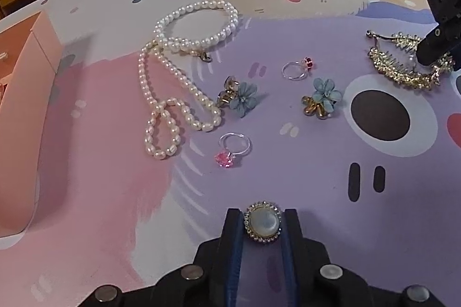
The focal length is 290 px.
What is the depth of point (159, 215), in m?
0.135
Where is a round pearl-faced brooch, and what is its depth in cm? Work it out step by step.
Position in the image: (264, 222)
Edge pixels: (262, 243), (263, 201)
Apparent size = sqrt((263 - 262)^2 + (243 - 201)^2) = 42 px
Actual size ≈ 2.0 cm
Depth = focal length * actual size / apparent size = 290 * 2.0 / 42 = 13.8 cm
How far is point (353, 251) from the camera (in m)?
0.125
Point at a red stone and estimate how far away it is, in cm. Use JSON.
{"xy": [309, 63], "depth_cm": 19.0}
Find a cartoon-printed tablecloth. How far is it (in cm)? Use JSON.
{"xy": [433, 266], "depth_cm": 11.7}
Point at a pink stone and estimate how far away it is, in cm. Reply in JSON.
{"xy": [231, 150], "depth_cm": 15.6}
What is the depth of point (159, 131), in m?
0.163
